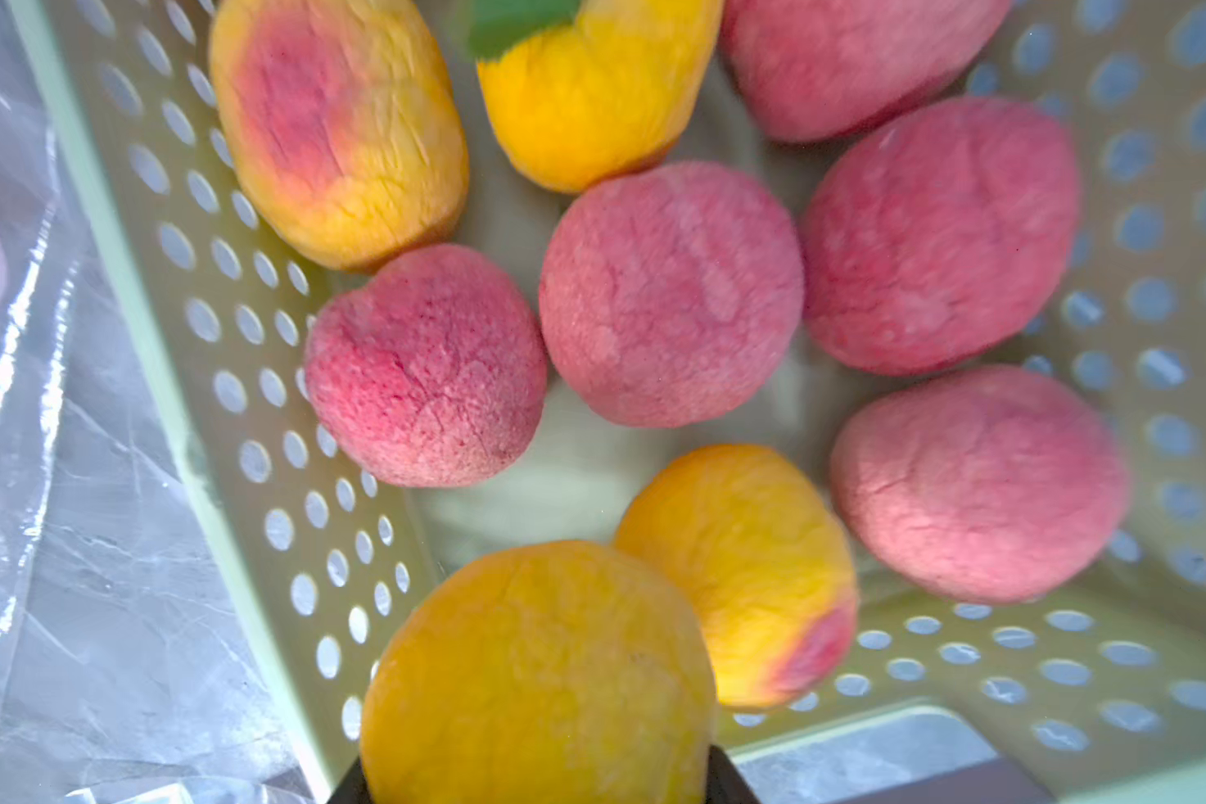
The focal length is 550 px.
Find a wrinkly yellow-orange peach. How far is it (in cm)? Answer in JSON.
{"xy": [329, 71], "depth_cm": 11.8}
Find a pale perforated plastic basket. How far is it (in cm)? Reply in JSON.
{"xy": [1159, 688], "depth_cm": 12.2}
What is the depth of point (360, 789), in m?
0.082
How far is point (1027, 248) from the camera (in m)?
0.120
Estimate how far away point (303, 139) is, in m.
0.121
